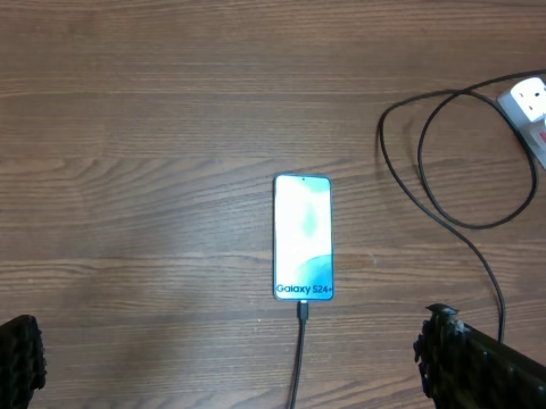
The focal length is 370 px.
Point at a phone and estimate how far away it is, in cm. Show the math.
Location: (304, 238)
Edge pixels: (303, 175), (303, 299)
Size in pixels = 299 − 175 = 124 px
Actual size ≈ 15.6 cm
Distance = focal length × actual size ÷ size in pixels = 370 × 15.6 ÷ 124 = 46.5 cm
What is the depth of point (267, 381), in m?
0.437
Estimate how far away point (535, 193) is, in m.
0.528
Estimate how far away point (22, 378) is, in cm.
8.3
